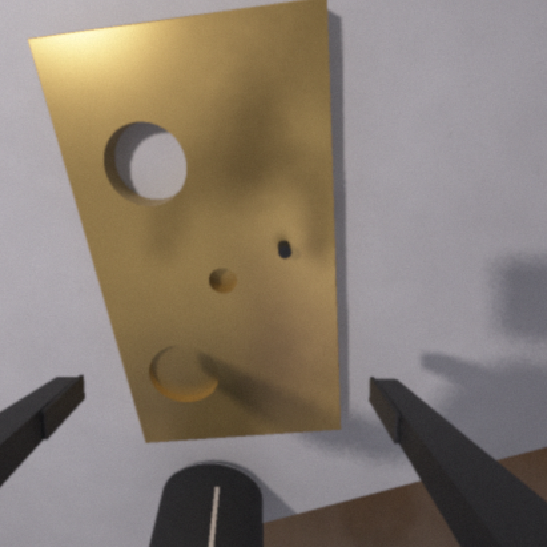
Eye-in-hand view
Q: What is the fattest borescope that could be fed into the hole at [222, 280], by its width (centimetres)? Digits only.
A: 1.3
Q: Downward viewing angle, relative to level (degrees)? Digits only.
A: 65
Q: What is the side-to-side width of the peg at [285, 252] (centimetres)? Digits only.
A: 0.6
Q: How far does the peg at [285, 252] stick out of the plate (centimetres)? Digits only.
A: 0.8
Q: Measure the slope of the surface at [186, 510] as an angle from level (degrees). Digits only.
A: 90
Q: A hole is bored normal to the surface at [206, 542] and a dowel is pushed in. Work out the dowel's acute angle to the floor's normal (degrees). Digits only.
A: 90
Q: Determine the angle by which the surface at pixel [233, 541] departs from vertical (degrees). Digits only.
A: 0
